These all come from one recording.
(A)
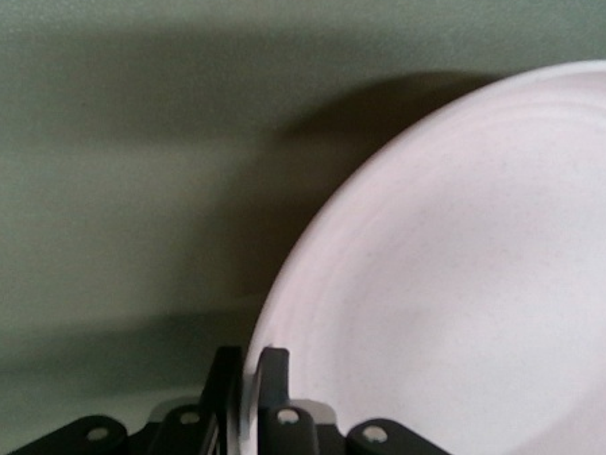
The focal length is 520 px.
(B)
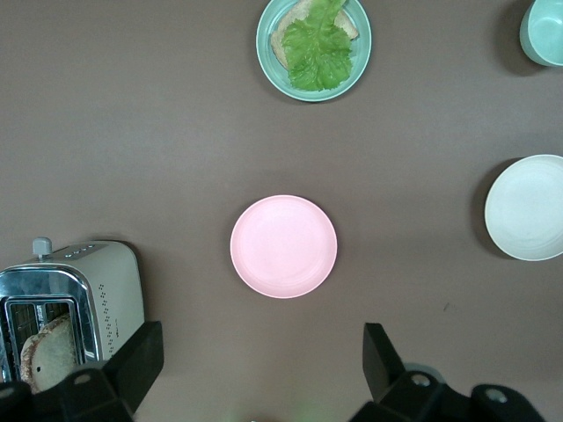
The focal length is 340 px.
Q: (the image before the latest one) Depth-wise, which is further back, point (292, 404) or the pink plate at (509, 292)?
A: It's the pink plate at (509, 292).
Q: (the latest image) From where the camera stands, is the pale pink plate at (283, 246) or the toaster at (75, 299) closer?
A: The toaster, it seems.
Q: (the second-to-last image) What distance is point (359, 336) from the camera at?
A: 17.8 centimetres or so.
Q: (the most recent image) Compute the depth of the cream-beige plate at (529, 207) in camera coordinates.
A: The depth is 62.0 centimetres.
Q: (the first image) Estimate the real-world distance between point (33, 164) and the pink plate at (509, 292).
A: The distance is about 16.0 centimetres.
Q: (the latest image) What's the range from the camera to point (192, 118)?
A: About 62.2 centimetres from the camera.
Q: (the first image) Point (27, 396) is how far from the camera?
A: About 15.8 centimetres.
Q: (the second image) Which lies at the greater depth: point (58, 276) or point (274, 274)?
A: Point (274, 274), I'd say.
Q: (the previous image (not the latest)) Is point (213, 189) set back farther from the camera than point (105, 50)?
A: Yes.
